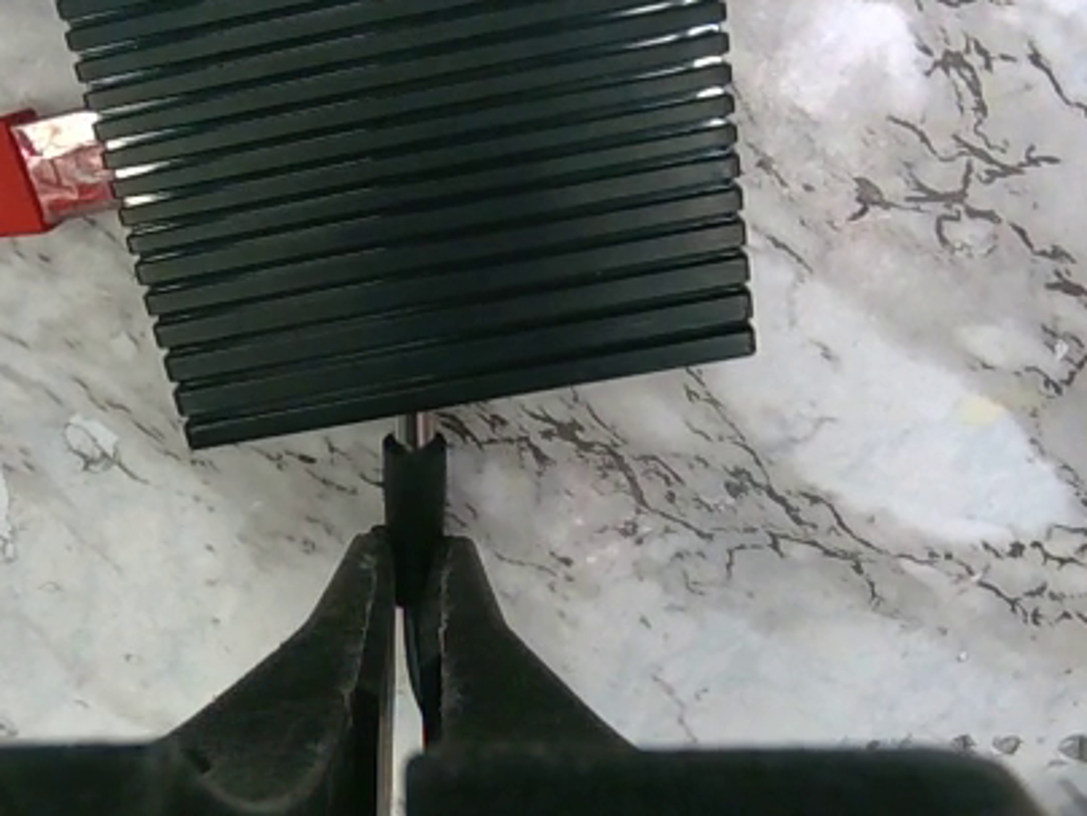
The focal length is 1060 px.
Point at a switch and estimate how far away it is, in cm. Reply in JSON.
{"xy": [407, 119], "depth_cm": 11.3}
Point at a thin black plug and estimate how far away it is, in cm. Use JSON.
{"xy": [415, 475], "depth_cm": 13.9}
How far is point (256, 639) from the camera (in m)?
0.165
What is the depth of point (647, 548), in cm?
15.8
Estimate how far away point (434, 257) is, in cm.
11.7
